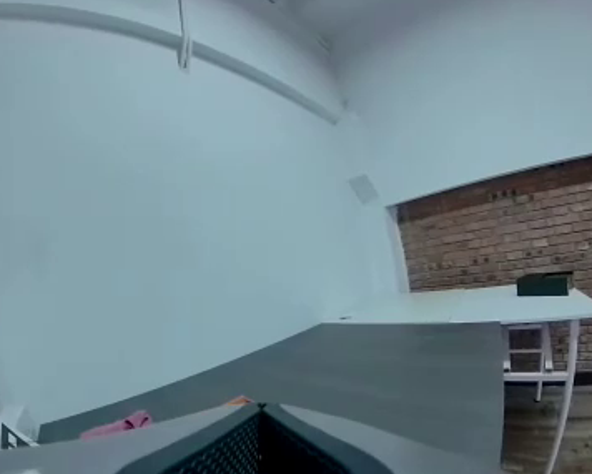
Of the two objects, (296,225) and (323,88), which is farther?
(323,88)

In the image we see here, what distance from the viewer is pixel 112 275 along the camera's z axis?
0.596 metres

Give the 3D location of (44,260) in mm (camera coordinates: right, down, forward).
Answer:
(-648, 30, 469)

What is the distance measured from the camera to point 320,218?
1.380m

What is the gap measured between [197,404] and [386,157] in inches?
71.91

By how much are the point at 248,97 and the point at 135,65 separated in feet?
1.812

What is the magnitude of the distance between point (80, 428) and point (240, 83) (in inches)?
58.56

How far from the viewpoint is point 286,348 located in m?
0.859

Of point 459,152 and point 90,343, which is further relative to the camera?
point 459,152

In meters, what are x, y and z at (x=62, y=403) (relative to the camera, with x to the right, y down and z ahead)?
(-0.602, 0.406, 0.393)

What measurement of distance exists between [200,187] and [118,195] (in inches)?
11.52

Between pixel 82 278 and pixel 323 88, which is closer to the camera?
pixel 82 278

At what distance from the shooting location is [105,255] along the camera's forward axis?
1.952 ft

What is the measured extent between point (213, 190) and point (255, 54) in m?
0.901

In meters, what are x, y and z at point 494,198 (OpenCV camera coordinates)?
(1.256, -0.284, 1.428)

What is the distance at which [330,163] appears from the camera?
5.286ft

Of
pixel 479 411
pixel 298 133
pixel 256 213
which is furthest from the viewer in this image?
pixel 298 133

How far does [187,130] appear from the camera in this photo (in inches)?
35.30

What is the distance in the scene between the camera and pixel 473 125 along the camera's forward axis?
139.6cm

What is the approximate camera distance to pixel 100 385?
0.482 m

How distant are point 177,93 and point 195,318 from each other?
2.852ft

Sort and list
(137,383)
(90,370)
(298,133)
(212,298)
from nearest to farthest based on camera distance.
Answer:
(90,370) → (137,383) → (212,298) → (298,133)

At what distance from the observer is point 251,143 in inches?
44.76
